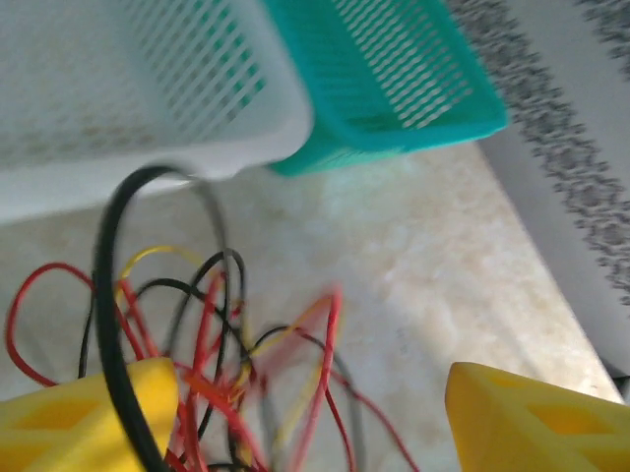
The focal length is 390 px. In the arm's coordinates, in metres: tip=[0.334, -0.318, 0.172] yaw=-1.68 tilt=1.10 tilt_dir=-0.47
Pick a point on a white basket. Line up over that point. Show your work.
White basket: pixel (114, 86)
Spot straight below the gripper: (147, 424)
Offset right in the image ≈ -0.069 m
Offset up in the image ≈ 0.208 m
Image right, in the arm's axes = (cos(yaw), sin(yaw)) = (cos(-1.68), sin(-1.68)) = (-0.109, -0.994)
Image up, in the arm's axes = (-sin(yaw), cos(yaw)) = (0.994, -0.109)
Move = offset right * image right + offset up * image up = -0.069 * (-0.109, -0.994) + 0.208 * (0.994, -0.109) = (0.214, 0.046) m
Target = tip + move = (0.334, -0.318) + (0.214, 0.046) = (0.548, -0.272) m
Distance to move = sqrt(0.214^2 + 0.046^2) = 0.219 m
Lined up to begin with (within 0.02 m)? 0.219 >= 0.02, so no
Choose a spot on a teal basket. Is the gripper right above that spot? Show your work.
Teal basket: pixel (397, 83)
Spot straight below the gripper: (147, 424)
Offset right in the image ≈ 0.187 m
Offset up in the image ≈ 0.357 m
Image right, in the arm's axes = (cos(yaw), sin(yaw)) = (cos(-1.68), sin(-1.68)) = (-0.109, -0.994)
Image up, in the arm's axes = (-sin(yaw), cos(yaw)) = (0.994, -0.109)
Move = offset right * image right + offset up * image up = 0.187 * (-0.109, -0.994) + 0.357 * (0.994, -0.109) = (0.334, -0.225) m
Target = tip + move = (0.334, -0.318) + (0.334, -0.225) = (0.668, -0.543) m
Distance to move = sqrt(0.334^2 + (-0.225)^2) = 0.403 m
Lined up (within 0.02 m)? 0.403 >= 0.02, so no
